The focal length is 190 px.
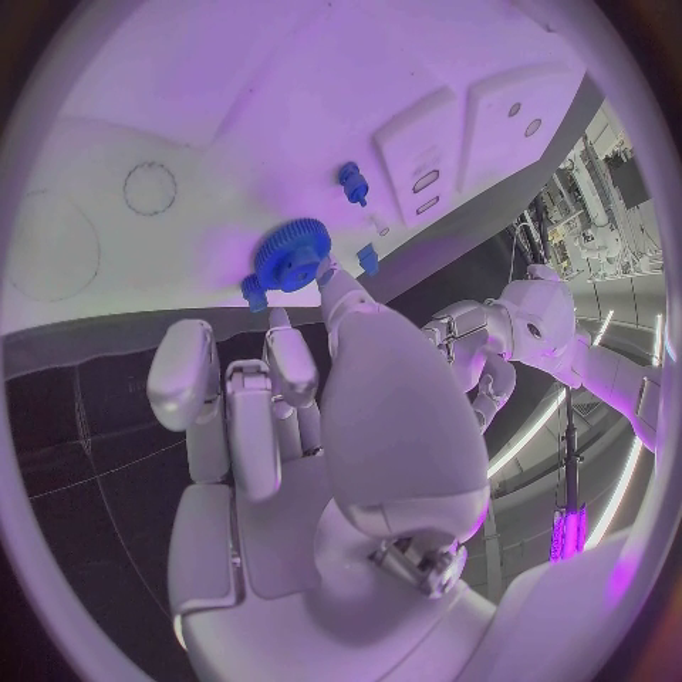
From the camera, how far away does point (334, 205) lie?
12.3 cm

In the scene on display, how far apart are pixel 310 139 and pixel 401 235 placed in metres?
0.171

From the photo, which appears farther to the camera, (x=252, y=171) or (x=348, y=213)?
(x=348, y=213)

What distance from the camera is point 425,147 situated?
88 mm

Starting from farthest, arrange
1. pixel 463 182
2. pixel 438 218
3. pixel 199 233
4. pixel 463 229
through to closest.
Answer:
pixel 463 229
pixel 438 218
pixel 463 182
pixel 199 233

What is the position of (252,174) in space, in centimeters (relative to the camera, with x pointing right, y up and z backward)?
(-3.9, 6.3, -7.4)

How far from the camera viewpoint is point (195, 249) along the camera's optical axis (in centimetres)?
9.1

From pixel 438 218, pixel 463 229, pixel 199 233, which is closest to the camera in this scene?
pixel 199 233

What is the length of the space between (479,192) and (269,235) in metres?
0.245

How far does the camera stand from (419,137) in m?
0.080

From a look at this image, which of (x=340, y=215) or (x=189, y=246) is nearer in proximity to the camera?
(x=189, y=246)

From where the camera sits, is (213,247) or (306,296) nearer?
(213,247)

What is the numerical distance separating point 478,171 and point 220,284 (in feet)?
0.795

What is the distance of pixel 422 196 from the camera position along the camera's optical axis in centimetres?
13.7

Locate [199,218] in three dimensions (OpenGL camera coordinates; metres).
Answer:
(-0.069, 0.050, -0.076)

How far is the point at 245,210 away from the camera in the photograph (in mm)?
91

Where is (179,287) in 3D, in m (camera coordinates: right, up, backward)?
(-0.110, 0.030, -0.108)

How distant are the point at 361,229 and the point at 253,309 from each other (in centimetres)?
11.3

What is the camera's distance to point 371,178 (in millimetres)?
111

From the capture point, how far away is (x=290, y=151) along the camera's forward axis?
7.3 centimetres

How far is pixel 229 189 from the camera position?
7.4 centimetres

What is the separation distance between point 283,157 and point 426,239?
10.00 inches
